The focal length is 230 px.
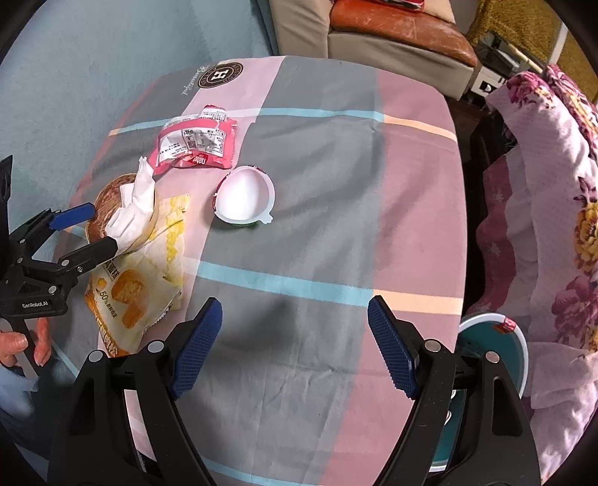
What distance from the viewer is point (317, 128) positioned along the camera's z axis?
0.786 ft

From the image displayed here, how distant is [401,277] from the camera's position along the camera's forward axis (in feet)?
0.60

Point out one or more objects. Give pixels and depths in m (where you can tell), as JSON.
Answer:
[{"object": "cup", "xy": [245, 196], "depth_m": 0.205}, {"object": "pink wrapper", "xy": [198, 144], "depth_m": 0.226}, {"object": "tissue", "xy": [131, 209], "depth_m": 0.179}, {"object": "floral quilt", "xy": [553, 187]}]

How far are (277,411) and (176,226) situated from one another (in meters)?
0.20

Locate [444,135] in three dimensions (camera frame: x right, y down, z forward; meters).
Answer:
(0.190, -0.135, 0.225)

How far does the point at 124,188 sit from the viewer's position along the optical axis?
215mm

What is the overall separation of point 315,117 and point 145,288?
262 mm

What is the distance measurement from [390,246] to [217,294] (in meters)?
0.16

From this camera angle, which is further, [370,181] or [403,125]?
[403,125]

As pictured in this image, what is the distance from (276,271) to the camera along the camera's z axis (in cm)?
19.4

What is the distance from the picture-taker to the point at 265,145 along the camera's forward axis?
0.784ft

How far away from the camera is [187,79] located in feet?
1.05

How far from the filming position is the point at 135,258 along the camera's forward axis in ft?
0.67

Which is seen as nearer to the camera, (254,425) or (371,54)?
(254,425)

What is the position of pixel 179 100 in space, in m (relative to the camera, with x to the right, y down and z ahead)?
(-0.197, -0.239, 0.300)

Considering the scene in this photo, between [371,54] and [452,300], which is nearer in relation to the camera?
[452,300]

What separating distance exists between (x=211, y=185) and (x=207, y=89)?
20.7cm

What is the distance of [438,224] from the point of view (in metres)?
0.19
